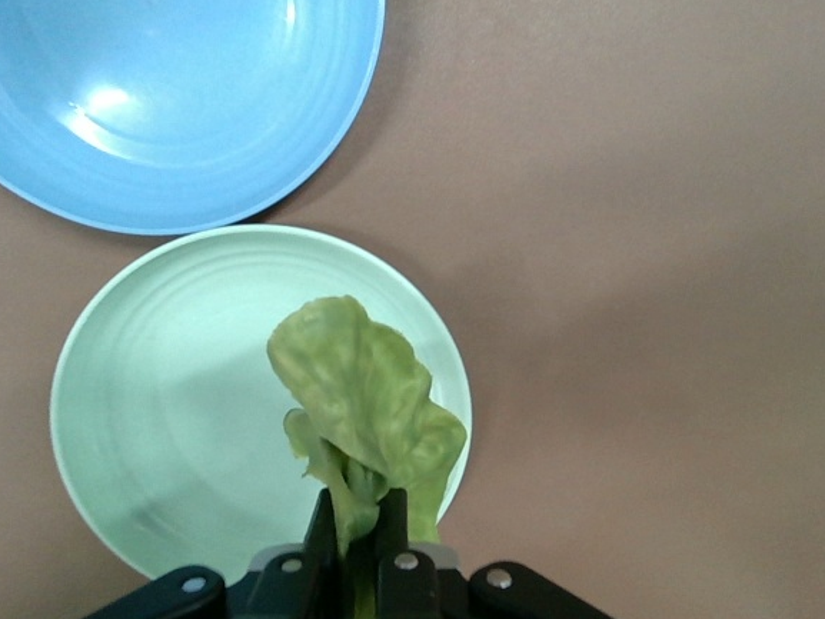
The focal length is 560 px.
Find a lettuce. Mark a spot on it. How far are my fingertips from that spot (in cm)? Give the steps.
Where the fingertips would meet: pixel (362, 515), depth ≈ 16.4 cm
Lettuce: pixel (369, 429), depth ≈ 14.6 cm
Forward = object depth - fingertip depth = 14.6 - 16.4 = -1.8 cm
Right of the fingertips ≈ 0.3 cm
Down from the fingertips ≈ -2.9 cm
Total distance = √(forward² + right² + down²) = √((-1.8)² + 0.3² + (-2.9)²) = 3.4 cm
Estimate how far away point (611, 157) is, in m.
0.278
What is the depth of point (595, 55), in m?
0.266
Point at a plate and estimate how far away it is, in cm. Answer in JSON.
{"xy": [143, 100], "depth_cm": 25.2}
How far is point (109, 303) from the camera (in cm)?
25.0
